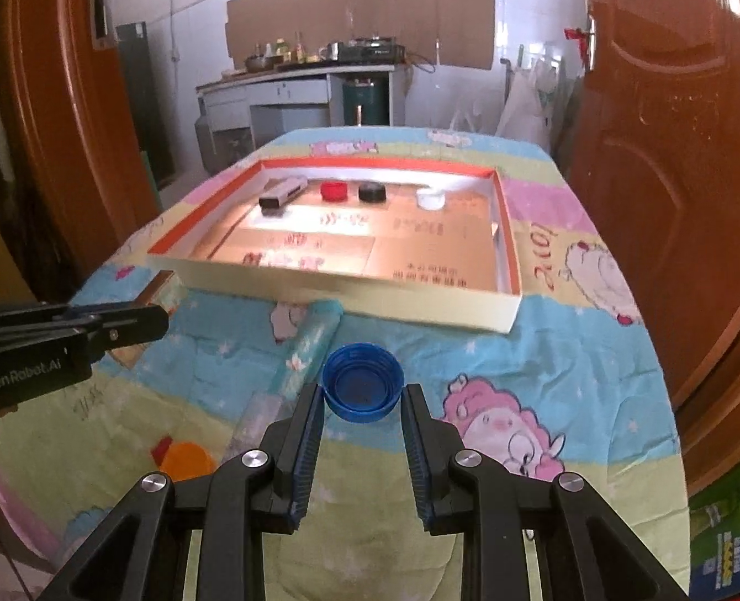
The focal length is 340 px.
distance camera the spot at (x=549, y=103)
Reply in plain English.
From where the picture was taken, the spot at (x=549, y=103) is about 113.5 cm away.
What's the z-distance of the spot at (x=572, y=72) from the camera? Reply in plain English.
The range from the camera to the spot at (x=572, y=72) is 142.5 cm.
What is the depth value of the spot at (x=300, y=172)? Reply in plain English.
From where the picture was taken, the spot at (x=300, y=172) is about 41.2 cm away.
